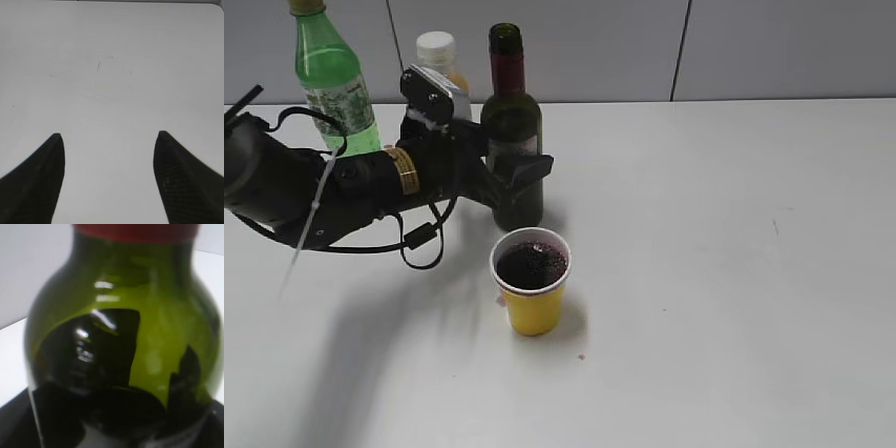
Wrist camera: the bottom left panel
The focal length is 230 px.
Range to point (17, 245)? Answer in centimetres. 29.9 cm or so.
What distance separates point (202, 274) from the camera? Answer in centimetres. I'd say 51.7 cm.
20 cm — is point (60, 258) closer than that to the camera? No.
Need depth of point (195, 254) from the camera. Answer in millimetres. 639 mm, roughly.
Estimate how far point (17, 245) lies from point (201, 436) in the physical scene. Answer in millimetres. I get 308 mm.
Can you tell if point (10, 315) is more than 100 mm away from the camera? Yes.
